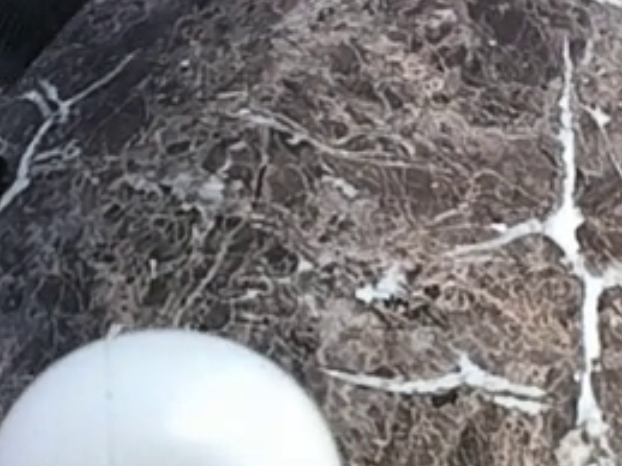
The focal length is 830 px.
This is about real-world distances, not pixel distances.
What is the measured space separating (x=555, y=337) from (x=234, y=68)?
18.1 centimetres

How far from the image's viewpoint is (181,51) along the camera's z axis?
36.6 cm

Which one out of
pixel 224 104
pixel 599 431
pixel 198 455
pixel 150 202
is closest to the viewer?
pixel 198 455

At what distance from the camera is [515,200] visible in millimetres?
296

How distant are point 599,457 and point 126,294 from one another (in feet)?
0.56

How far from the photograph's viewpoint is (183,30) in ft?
1.24

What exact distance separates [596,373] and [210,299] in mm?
133

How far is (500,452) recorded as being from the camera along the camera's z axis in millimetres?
241

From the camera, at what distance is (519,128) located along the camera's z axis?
31.7cm

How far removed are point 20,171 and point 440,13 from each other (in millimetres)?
199

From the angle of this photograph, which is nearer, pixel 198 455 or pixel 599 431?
pixel 198 455

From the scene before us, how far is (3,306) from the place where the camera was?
29.1 cm

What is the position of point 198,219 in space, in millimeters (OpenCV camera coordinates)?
(-42, -5, 306)

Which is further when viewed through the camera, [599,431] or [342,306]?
[342,306]

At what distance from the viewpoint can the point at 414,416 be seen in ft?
0.82

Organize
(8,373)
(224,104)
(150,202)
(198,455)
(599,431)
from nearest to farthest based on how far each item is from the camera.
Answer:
(198,455) < (599,431) < (8,373) < (150,202) < (224,104)

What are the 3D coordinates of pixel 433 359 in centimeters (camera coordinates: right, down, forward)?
(4.0, 4.0, 26.3)

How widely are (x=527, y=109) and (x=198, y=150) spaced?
0.439ft

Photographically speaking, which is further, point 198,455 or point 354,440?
point 354,440

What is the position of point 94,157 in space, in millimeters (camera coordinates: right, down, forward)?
(-89, -31, 333)

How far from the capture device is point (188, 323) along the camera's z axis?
0.917 ft

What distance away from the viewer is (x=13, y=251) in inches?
12.06

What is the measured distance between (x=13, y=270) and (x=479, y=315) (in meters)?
0.17
